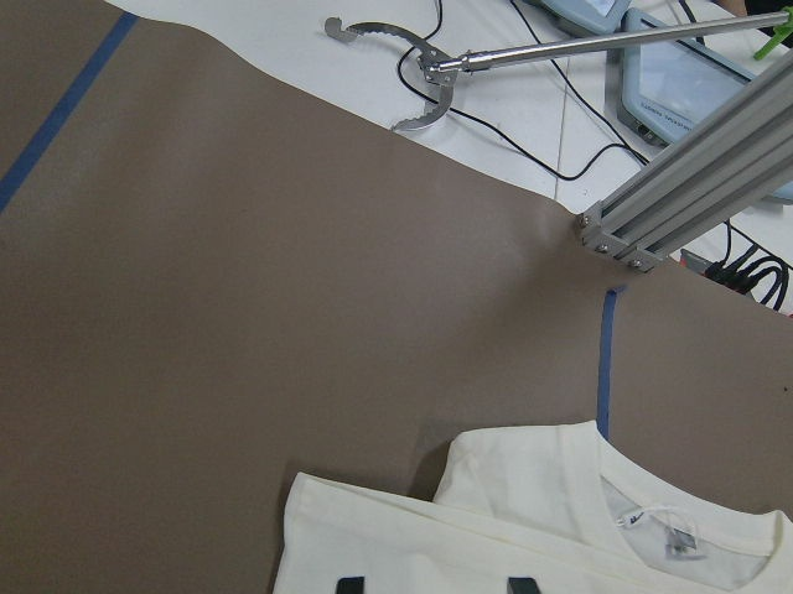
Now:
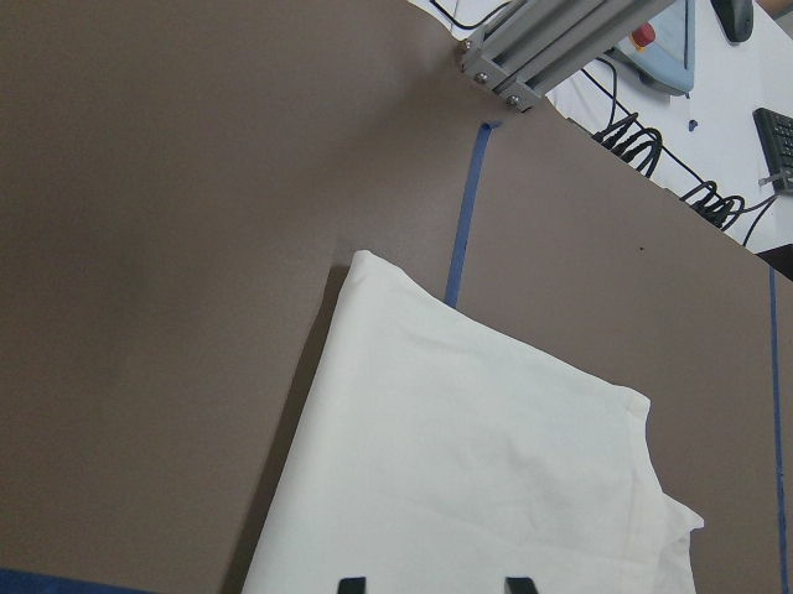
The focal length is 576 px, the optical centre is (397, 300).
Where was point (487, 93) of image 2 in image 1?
[608, 259]
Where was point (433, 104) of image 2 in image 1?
[559, 279]
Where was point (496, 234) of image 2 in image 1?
[635, 398]
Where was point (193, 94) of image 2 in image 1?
[357, 309]
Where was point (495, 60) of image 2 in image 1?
[615, 233]
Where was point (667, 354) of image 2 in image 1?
out of view
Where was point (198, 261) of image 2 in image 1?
[371, 464]
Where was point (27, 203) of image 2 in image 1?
[235, 429]
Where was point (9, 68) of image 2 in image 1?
[217, 313]
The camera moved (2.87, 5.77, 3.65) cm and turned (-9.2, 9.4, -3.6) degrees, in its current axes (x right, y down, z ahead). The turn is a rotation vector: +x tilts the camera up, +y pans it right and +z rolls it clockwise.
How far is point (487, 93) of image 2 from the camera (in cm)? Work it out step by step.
Match in image 1: (608, 259)
Lens distortion: small
With the camera's turn undone = (608, 259) rotated by (9.2, -9.4, 3.6) degrees = (514, 178)
Parallax in y = 178 - 93 = 85 px
Pixels from centre = 178 - 300 = -122 px
Depth = (focal length * move down - pixels from centre * move ahead) / parallax = (576 * 5.77 - (-122) * 3.65) / 85 = (3323.52 - (-445.3)) / 85 = 3768.82 / 85 = 44.3 cm
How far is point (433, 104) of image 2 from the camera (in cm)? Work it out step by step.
Match in image 1: (559, 279)
Lens distortion: small
With the camera's turn undone = (559, 279) rotated by (9.2, -9.4, 3.6) degrees = (466, 194)
Parallax in y = 194 - 104 = 90 px
Pixels from centre = 194 - 300 = -106 px
Depth = (focal length * move down - pixels from centre * move ahead) / parallax = (576 * 5.77 - (-106) * 3.65) / 90 = (3323.52 - (-386.9)) / 90 = 3710.42 / 90 = 41.2 cm
